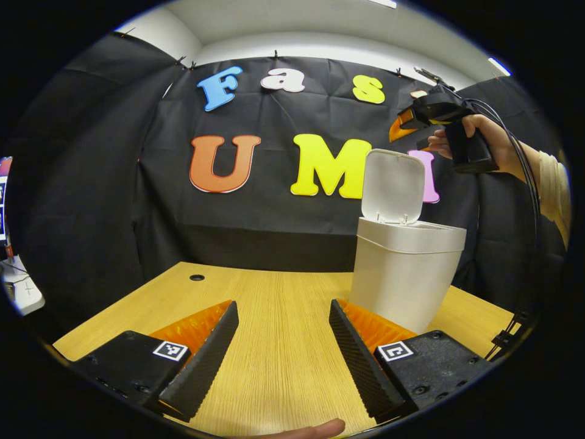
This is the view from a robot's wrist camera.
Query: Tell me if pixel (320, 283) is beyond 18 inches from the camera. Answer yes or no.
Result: Yes.
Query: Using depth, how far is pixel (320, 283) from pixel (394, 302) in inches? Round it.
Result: 15
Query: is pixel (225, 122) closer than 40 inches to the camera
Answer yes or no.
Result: Yes.
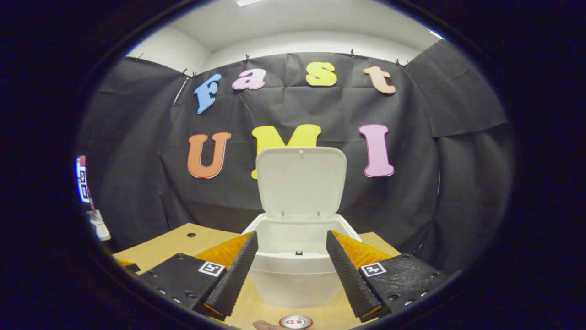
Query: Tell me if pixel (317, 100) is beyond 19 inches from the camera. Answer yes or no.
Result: Yes.
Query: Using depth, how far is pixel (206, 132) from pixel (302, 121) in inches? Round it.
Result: 23
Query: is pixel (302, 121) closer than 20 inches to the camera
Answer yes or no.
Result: No.
